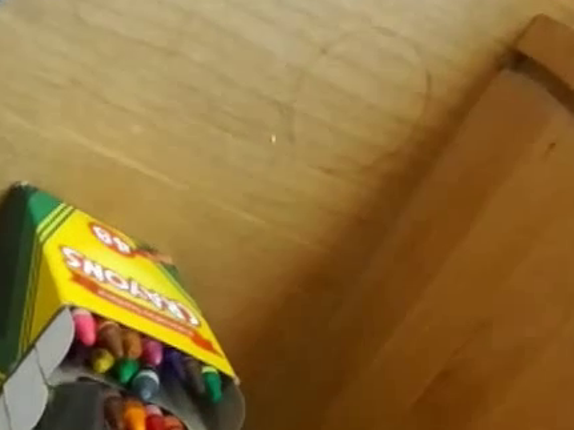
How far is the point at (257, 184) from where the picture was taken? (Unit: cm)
40.4 cm.
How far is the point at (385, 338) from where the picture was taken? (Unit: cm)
41.7 cm.
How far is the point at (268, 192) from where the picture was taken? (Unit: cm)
40.8 cm.
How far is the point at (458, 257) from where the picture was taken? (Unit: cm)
40.2 cm.
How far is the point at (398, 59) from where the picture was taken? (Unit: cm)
40.3 cm.
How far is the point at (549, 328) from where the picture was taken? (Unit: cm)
35.5 cm.
